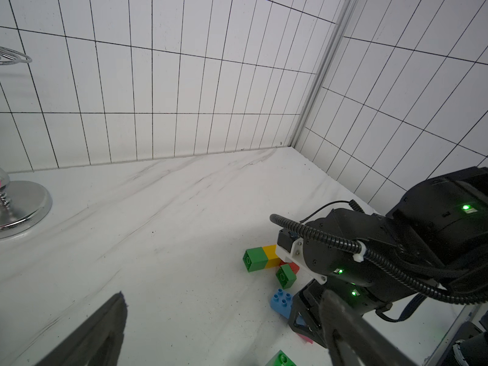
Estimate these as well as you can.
Advance the TCP 50 centimetres along its approach direction: would it remain short of the green cube located at (287, 276)? no
Camera distance of the small green brick located at (254, 257) in cm? Number only. 41.7
How far to the left or right of where the gripper is pointing is the green cube located at (287, 276) in cm? Number only. Count right as positive. +14.0
